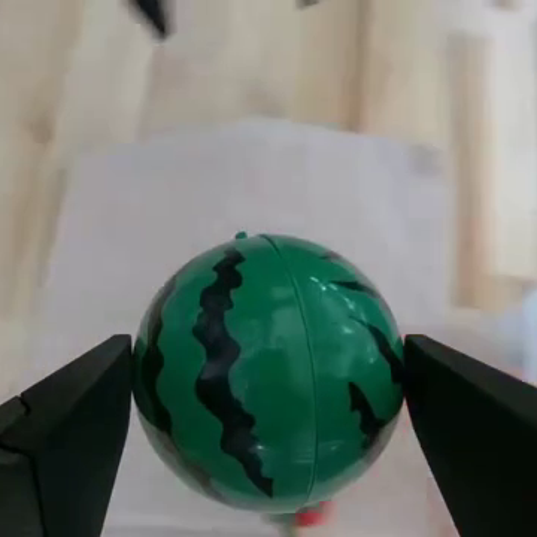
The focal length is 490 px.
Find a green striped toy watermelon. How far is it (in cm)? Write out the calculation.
Pixel: (270, 358)
Endpoints: (134, 374), (402, 374)
Size in the image = 402 − 134 = 268 px
True size ≈ 5.3 cm
Depth = focal length × true size ÷ size in the image = 490 × 5.3 ÷ 268 = 9.7 cm
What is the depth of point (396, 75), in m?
0.329
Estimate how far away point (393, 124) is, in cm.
32.0
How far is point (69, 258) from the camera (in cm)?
25.9
